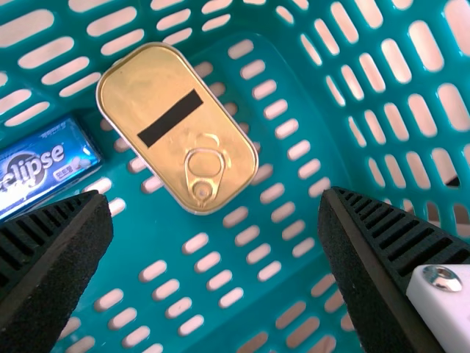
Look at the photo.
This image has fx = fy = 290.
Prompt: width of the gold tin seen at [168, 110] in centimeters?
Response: Approx. 5.5 centimetres

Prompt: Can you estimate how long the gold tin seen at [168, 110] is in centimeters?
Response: Approx. 10.1 centimetres

